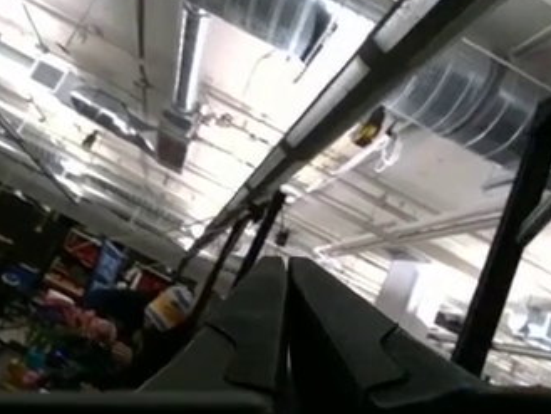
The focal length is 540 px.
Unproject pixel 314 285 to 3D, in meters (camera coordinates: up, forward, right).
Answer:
(-0.013, 0.090, 0.006)

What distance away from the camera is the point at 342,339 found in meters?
0.07

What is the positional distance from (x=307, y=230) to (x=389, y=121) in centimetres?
213.6

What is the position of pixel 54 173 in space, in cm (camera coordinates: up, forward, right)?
(33.7, 532.0, -223.0)

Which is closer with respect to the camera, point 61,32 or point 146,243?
point 61,32

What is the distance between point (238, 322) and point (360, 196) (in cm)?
486.5

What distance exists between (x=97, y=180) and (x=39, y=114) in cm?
87.6

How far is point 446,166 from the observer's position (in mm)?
3872

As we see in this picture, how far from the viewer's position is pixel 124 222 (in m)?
5.42

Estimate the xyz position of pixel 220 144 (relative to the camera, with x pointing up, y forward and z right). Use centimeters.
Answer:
(54.7, 476.2, -49.5)

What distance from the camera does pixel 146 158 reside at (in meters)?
5.41

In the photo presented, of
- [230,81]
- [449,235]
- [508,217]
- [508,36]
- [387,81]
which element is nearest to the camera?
[508,217]

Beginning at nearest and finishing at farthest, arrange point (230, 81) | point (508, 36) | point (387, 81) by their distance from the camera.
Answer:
point (387, 81)
point (508, 36)
point (230, 81)

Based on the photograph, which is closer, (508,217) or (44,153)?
(508,217)

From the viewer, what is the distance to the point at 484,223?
12.960 ft

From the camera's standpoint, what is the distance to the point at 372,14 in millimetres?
2351

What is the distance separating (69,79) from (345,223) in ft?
9.71

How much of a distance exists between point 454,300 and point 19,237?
419.3cm

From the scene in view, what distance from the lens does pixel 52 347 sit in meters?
2.09

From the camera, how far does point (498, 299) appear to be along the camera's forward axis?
793 mm

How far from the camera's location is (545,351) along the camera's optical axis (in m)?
4.50

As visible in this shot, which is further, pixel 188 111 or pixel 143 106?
pixel 143 106

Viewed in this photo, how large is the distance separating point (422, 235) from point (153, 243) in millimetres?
2592
